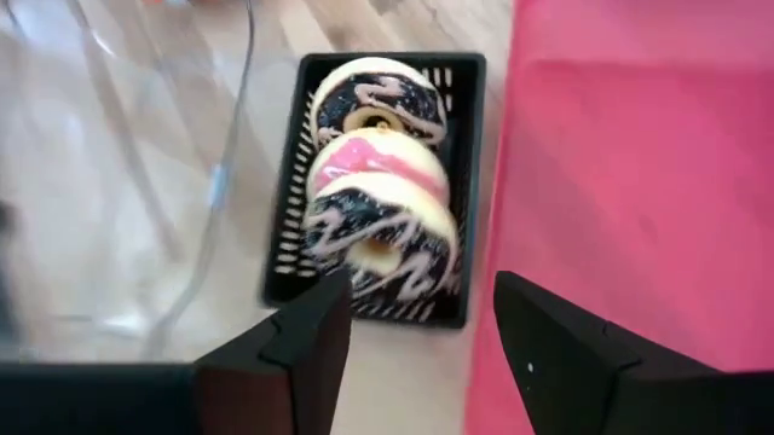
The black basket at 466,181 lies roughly 112 mm from the fingertips.
